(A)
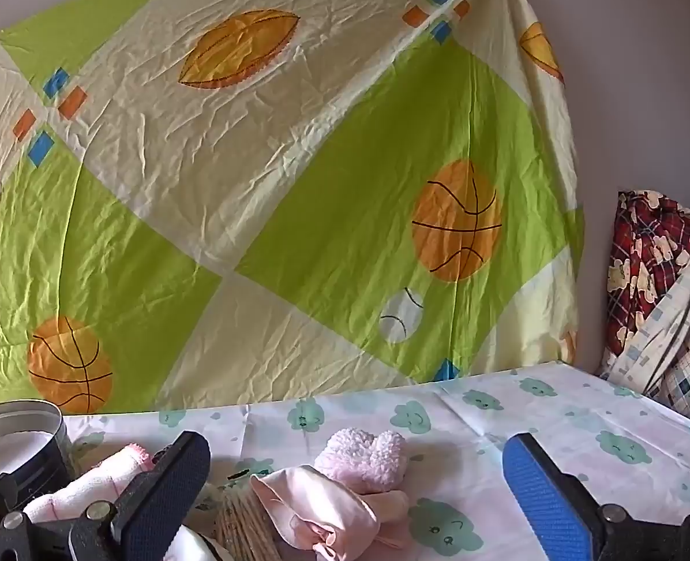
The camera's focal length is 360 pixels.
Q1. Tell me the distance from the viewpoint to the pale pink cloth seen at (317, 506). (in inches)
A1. 7.5 inches.

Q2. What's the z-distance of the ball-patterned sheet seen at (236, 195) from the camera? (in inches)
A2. 15.2 inches.

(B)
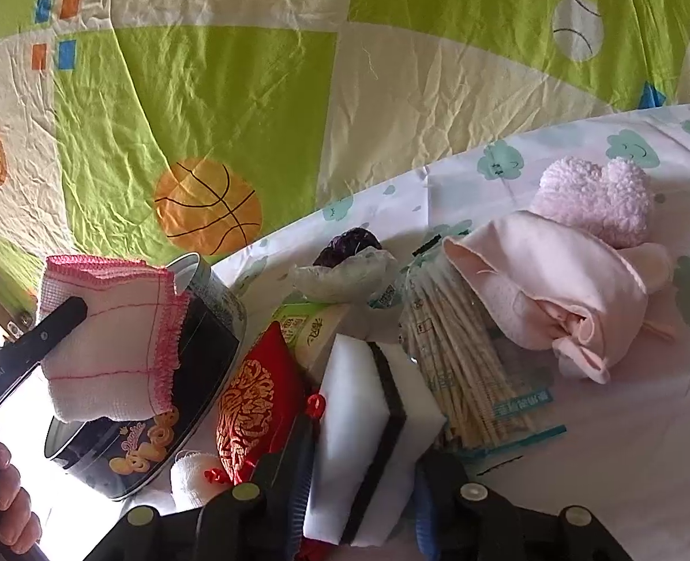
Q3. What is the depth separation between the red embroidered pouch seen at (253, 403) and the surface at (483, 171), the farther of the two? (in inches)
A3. 5.9 inches.

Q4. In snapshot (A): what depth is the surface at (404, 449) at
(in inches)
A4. 10.6 inches.

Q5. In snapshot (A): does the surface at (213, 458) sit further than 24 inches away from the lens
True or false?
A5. False.

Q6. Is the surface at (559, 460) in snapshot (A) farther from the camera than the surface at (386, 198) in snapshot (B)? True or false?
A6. False.

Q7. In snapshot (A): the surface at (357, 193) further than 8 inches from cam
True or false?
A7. True.

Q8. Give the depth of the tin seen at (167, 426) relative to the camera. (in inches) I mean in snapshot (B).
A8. 8.5 inches.

